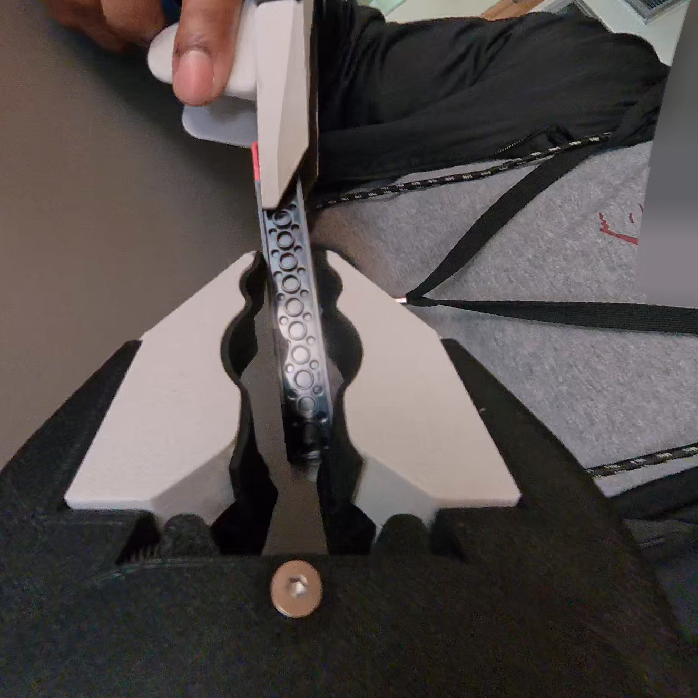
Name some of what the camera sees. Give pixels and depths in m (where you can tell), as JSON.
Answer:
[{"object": "long black plate", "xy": [295, 322], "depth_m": 0.141}, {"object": "red brick", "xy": [255, 160]}]

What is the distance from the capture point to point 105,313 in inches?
5.84

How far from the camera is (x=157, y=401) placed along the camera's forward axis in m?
0.077

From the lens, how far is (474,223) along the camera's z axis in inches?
12.13

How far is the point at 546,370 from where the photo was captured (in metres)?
0.283

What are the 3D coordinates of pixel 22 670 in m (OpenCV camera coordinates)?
(-0.034, 0.033, 0.044)

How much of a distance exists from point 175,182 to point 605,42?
0.370 metres

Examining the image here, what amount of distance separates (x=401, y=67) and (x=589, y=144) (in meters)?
0.188

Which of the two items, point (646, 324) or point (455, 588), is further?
point (646, 324)

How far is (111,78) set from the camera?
0.197 meters

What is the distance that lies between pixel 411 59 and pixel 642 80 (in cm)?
18.8

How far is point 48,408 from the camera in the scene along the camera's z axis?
11.9cm

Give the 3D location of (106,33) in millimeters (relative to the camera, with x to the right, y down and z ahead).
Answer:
(-110, -144, 165)

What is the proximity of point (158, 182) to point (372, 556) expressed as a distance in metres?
0.212

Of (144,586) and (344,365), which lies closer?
(144,586)

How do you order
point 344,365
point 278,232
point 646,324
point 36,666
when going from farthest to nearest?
point 646,324 → point 278,232 → point 344,365 → point 36,666

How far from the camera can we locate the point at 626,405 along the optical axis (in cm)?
27.1

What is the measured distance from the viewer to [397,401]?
83 millimetres
